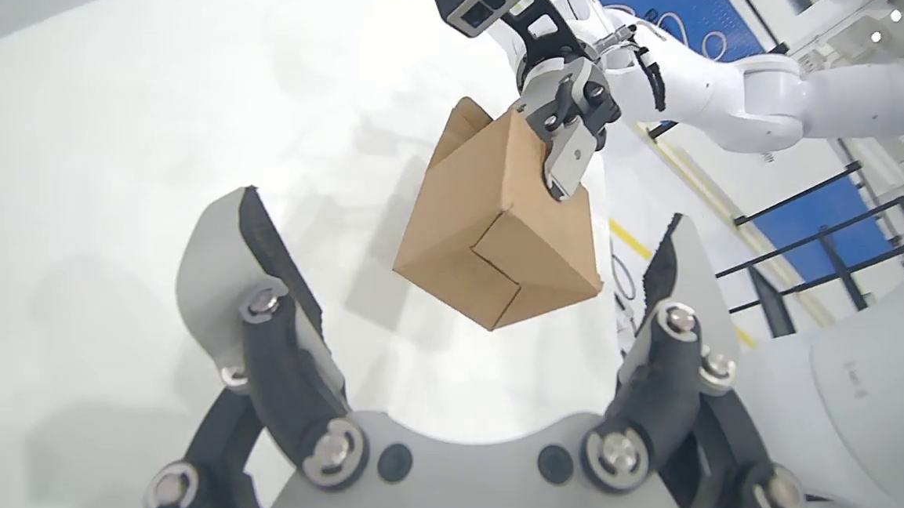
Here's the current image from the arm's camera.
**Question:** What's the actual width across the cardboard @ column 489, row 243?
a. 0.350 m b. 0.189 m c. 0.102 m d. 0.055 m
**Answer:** c

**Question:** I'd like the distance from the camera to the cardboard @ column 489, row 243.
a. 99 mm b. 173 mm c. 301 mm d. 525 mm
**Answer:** b

